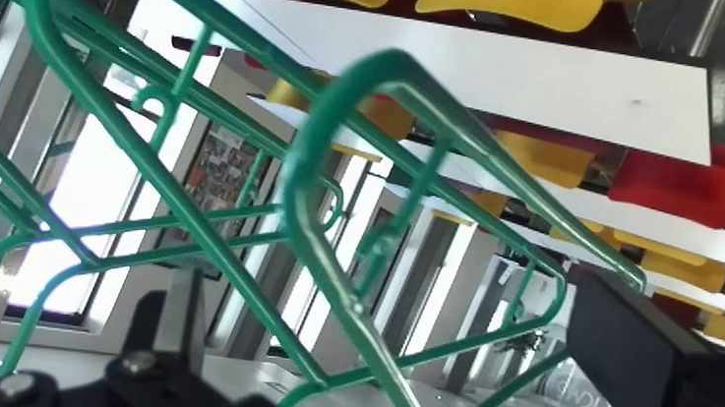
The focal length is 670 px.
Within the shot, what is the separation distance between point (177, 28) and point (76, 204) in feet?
6.426

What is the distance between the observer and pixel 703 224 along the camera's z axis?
3.049 metres

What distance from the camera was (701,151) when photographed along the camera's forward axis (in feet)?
7.409

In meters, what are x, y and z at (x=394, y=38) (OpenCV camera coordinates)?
(0.099, -0.551, 2.303)

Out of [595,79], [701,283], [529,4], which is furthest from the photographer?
[701,283]

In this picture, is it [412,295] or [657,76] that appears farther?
[412,295]

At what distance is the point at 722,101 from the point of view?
12.444 ft

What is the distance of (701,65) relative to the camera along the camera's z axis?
1.729 metres

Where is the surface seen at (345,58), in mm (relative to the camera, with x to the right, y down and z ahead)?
(-75, -584, 2735)

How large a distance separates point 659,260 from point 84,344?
407.1 centimetres

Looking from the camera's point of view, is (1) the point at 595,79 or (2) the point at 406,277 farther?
(2) the point at 406,277

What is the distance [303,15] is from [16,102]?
2.168 meters

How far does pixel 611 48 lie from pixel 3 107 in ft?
10.460

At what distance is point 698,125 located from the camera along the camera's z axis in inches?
81.30

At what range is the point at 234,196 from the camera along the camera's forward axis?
18.831ft

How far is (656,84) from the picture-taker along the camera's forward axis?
1.876 metres

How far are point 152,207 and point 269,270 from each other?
1596 mm

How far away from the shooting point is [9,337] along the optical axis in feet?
14.078

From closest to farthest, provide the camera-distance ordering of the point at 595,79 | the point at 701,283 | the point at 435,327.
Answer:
the point at 595,79 < the point at 701,283 < the point at 435,327

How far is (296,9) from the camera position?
2382 millimetres

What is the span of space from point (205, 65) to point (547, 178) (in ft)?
8.963

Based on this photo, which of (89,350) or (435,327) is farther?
(435,327)

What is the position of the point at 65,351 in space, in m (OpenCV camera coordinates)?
(-2.175, 1.091, 4.660)
